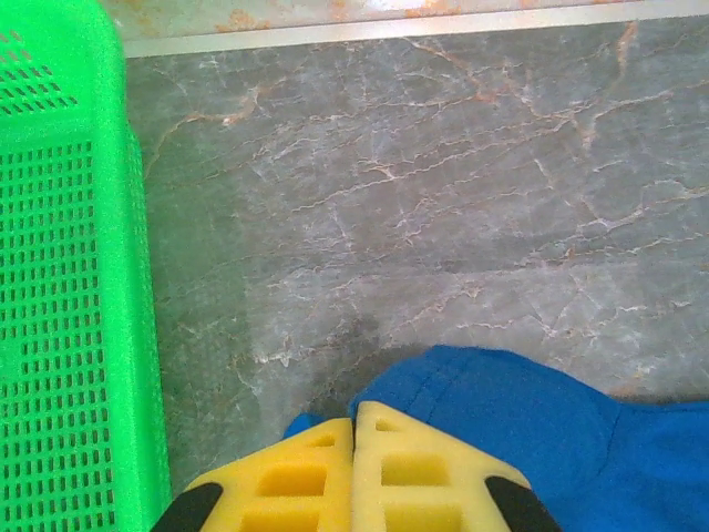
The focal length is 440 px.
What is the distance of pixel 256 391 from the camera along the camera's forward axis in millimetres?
268

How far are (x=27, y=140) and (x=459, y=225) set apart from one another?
0.966 ft

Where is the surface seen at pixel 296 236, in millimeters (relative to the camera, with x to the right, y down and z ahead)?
(-34, -20, 284)

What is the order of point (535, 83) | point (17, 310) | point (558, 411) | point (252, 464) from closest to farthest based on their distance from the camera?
point (252, 464) < point (558, 411) < point (17, 310) < point (535, 83)

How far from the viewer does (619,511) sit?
0.239 metres

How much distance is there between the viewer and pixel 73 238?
0.279 m

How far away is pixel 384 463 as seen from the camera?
0.068 metres

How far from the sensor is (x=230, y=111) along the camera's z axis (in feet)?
0.980

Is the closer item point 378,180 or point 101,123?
point 101,123

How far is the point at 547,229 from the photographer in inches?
11.11

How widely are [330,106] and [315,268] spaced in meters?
0.113

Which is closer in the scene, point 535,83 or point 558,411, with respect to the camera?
point 558,411

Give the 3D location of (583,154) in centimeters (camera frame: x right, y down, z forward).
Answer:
(15.7, -7.5, 29.0)

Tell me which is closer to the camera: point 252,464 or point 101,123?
point 252,464

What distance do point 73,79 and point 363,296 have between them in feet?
0.721

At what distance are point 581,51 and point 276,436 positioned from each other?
1.079 ft

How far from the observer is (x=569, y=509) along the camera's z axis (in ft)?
0.792

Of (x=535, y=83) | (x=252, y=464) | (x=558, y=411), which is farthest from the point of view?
(x=535, y=83)

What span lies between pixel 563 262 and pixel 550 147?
78mm

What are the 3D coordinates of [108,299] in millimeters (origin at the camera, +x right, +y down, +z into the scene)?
(-99, 13, 178)

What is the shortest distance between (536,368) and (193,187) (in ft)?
0.809

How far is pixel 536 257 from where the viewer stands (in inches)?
11.00

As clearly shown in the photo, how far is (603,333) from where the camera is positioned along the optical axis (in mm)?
271
